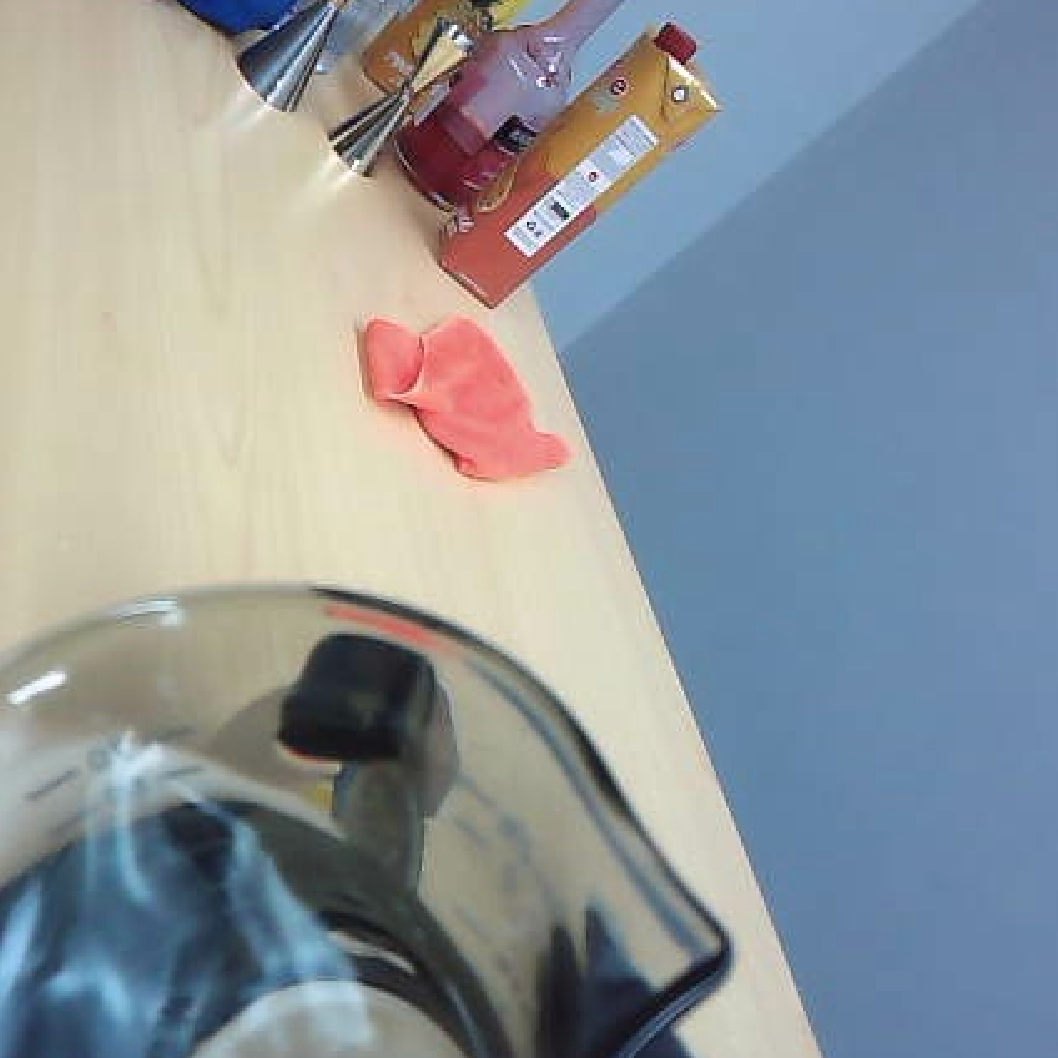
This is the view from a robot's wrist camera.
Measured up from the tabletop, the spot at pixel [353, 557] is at 0.0 inches.
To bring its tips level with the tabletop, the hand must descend 9.8 inches.
